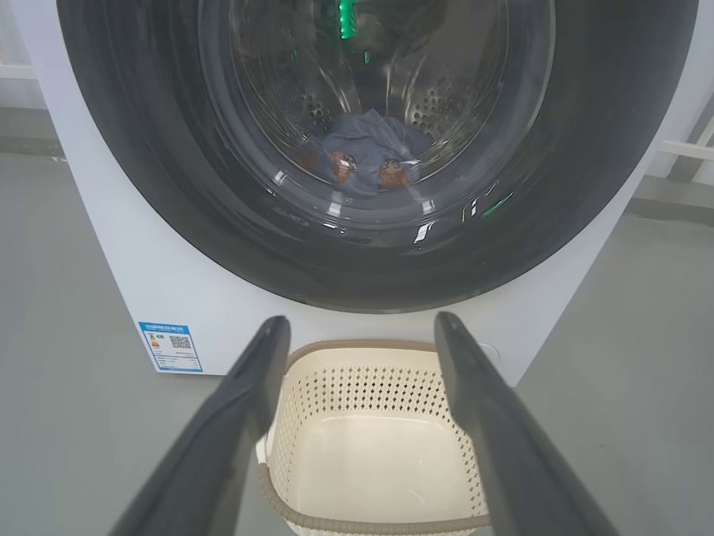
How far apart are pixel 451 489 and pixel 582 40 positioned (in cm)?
51.4

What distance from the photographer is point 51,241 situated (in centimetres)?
74.1

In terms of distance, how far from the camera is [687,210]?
1.123 m

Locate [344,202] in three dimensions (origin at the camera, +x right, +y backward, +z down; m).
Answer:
(-0.013, -0.402, -0.072)

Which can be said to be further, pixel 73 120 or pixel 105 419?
pixel 105 419

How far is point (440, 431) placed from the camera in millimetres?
536

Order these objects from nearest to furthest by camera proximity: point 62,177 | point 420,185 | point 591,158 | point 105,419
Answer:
point 591,158 → point 420,185 → point 105,419 → point 62,177

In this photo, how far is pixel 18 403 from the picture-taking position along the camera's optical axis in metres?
0.503

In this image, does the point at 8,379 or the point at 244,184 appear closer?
the point at 244,184

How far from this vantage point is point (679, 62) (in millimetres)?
240

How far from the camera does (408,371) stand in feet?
1.657

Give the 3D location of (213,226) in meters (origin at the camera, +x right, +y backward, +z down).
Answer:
(-0.135, -0.347, -0.039)

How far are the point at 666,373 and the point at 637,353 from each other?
0.055 m

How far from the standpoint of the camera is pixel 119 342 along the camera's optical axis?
0.599m

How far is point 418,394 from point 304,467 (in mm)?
183

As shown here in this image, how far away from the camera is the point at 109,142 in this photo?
11.27 inches

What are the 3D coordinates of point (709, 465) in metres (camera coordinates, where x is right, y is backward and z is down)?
(0.521, -0.489, 0.294)

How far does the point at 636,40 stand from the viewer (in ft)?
0.778

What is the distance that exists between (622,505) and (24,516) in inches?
28.48

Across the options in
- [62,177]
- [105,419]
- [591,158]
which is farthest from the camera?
[62,177]

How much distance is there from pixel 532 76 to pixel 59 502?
2.187 feet

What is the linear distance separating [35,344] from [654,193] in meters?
1.674

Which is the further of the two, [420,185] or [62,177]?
[62,177]
